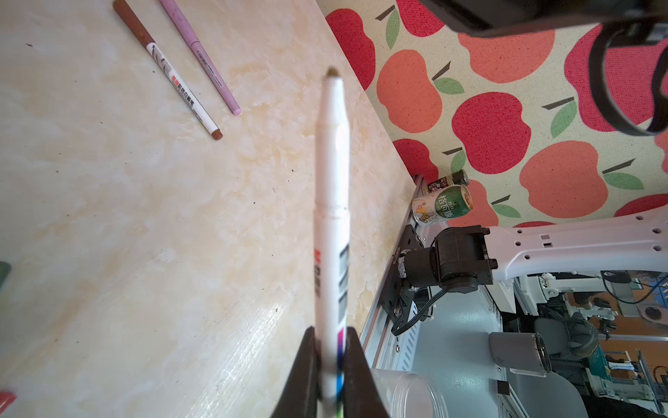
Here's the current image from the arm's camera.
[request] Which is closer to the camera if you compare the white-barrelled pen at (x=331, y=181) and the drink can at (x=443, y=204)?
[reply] white-barrelled pen
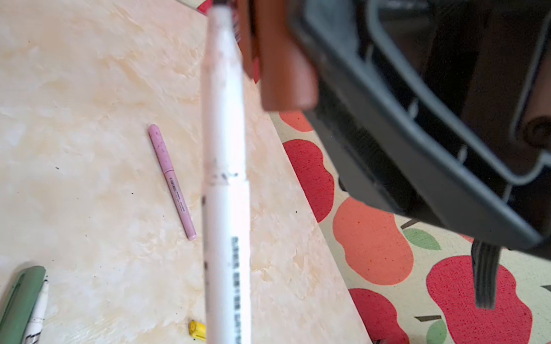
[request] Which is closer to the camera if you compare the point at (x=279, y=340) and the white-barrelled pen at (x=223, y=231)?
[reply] white-barrelled pen at (x=223, y=231)
